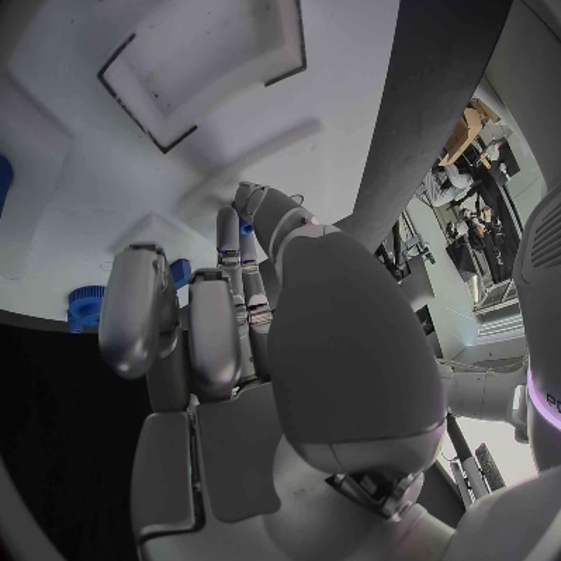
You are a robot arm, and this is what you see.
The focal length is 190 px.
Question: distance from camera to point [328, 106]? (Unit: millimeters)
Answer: 94 millimeters

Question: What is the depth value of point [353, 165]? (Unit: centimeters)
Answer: 15.5 centimeters

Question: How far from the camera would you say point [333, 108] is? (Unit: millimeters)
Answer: 97 millimeters

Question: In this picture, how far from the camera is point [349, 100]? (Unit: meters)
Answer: 0.094 meters

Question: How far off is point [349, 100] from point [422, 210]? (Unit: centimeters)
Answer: 370.7 centimeters

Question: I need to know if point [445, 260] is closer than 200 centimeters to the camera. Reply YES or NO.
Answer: NO

